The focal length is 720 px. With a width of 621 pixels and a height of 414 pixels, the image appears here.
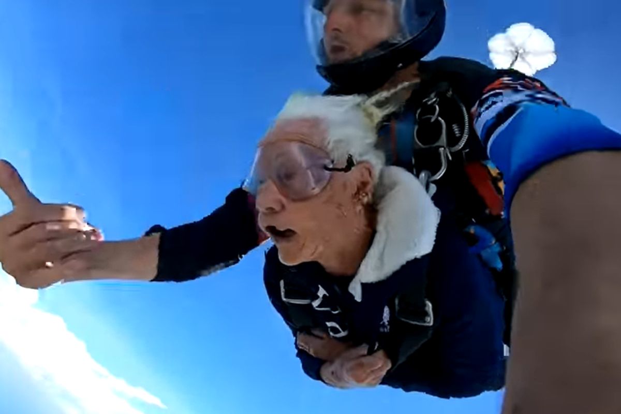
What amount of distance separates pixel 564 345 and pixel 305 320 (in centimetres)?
75

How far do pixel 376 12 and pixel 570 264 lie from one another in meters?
0.78

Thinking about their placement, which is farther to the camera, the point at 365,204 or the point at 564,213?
the point at 365,204

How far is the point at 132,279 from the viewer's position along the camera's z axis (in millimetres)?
1153

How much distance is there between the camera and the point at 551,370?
1.03ft

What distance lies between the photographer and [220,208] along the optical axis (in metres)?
1.18

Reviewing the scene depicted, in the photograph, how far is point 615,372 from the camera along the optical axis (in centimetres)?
29

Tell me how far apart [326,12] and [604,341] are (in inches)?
35.9

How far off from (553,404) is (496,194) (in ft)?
2.27

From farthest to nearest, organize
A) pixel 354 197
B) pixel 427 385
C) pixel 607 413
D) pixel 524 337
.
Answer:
pixel 427 385
pixel 354 197
pixel 524 337
pixel 607 413

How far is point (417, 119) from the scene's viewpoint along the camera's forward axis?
94 cm

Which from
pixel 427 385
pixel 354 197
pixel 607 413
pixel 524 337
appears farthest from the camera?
pixel 427 385

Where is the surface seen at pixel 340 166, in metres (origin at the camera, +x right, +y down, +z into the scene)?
(0.04, -0.05, 0.95)

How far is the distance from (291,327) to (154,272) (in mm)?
234

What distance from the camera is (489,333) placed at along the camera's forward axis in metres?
1.02

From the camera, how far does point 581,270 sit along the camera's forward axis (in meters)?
0.35

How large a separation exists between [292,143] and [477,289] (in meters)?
0.32

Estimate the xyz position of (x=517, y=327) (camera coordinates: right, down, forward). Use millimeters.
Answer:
(103, 60, 361)

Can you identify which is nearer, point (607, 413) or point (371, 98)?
point (607, 413)

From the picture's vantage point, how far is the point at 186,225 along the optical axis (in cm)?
118

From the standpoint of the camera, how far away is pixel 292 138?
95cm

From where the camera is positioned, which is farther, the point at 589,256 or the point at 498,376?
the point at 498,376

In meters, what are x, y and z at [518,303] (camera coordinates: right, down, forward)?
(0.11, 0.05, 0.38)
